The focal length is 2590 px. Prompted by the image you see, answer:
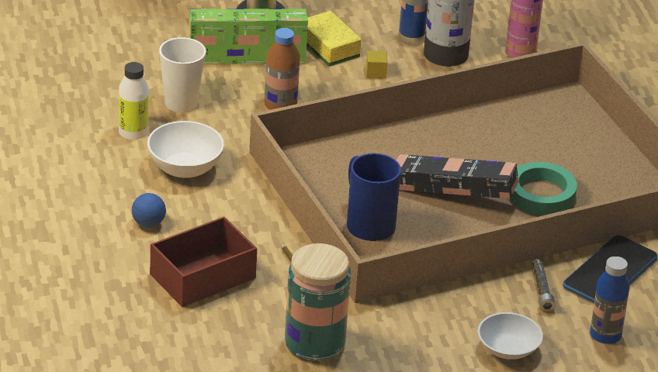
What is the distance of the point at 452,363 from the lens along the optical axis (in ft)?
12.260

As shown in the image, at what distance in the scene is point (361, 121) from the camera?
164.19 inches

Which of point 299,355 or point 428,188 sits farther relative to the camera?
point 428,188

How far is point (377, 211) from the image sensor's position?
3916mm

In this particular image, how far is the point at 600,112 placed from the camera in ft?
13.960

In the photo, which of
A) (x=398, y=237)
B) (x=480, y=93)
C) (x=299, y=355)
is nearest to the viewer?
(x=299, y=355)

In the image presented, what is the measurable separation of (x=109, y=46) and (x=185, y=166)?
41.6 centimetres

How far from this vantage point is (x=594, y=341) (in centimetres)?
379.5

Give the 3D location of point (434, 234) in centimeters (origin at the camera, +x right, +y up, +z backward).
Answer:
(16.2, -7.4, -397.1)

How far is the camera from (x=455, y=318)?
3818mm

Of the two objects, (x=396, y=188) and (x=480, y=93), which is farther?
(x=480, y=93)

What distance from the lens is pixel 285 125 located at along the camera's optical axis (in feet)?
13.476

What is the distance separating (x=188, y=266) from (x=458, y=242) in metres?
0.404

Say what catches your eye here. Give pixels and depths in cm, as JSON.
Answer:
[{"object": "ball", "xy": [148, 210], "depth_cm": 391.6}, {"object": "box", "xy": [245, 32], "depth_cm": 427.7}]

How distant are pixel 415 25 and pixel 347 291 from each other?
81.6 centimetres

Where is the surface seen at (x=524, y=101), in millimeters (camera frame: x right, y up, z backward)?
(321, 140, -4269)

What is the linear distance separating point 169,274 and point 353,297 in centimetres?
27.4

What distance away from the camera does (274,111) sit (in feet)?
13.395
